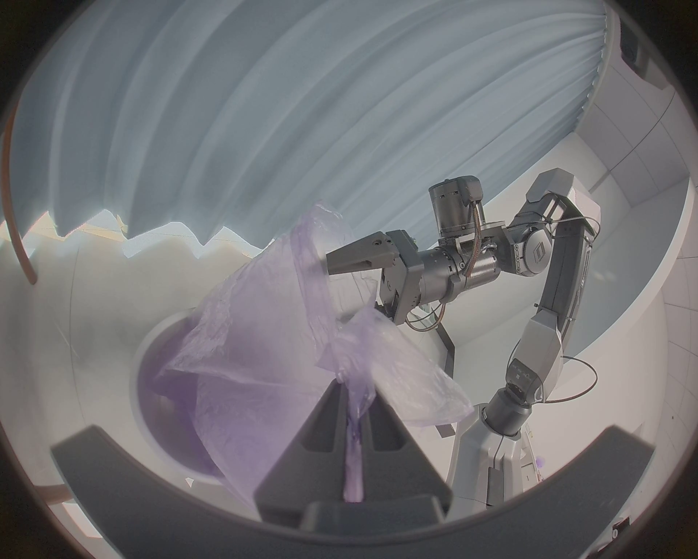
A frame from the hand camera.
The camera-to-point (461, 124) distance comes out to 0.572 metres.
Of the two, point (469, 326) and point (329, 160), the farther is point (469, 326).
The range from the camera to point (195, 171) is 0.356 metres.
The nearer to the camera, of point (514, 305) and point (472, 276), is point (472, 276).
